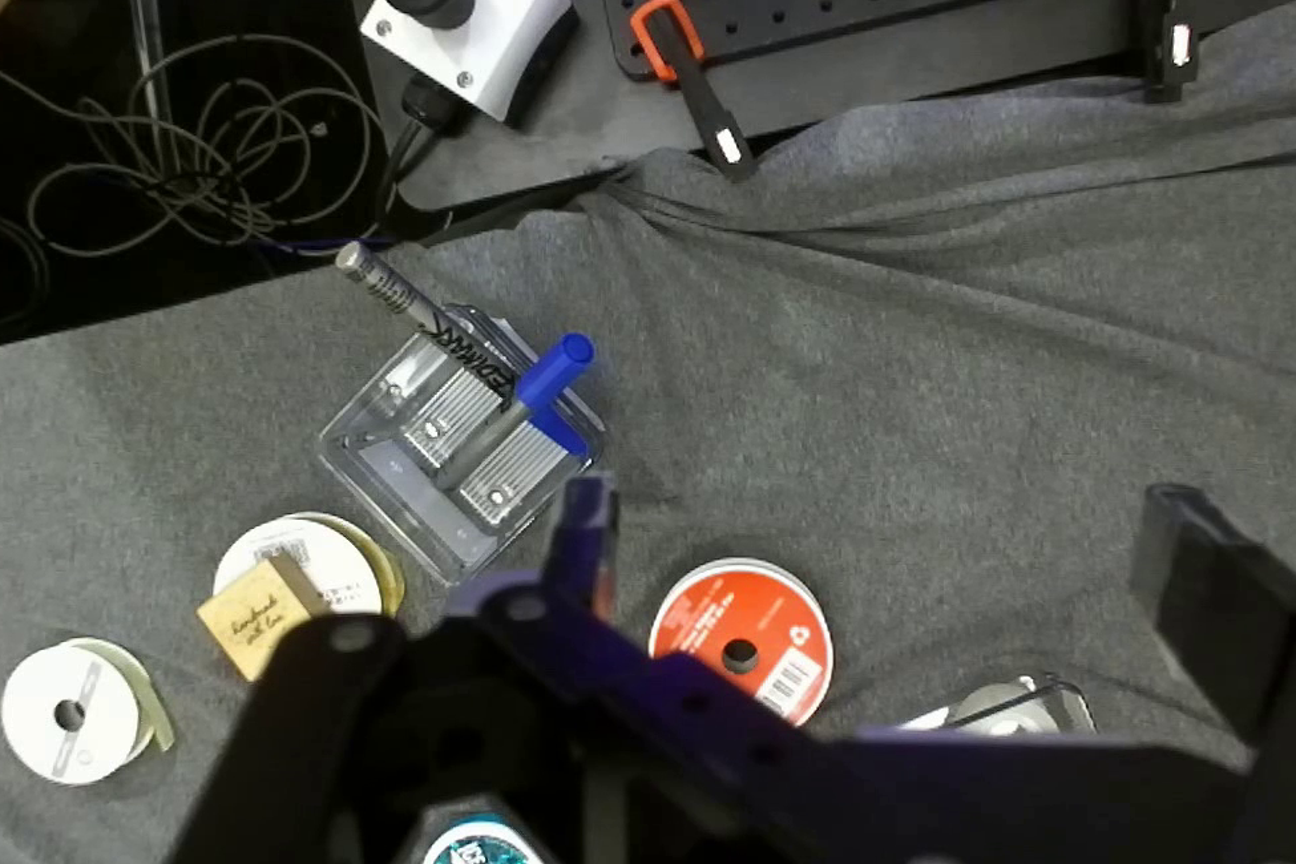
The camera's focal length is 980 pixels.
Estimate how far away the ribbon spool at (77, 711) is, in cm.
60.9
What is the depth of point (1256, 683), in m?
0.129
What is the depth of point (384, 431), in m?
0.532
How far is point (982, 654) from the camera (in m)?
0.554
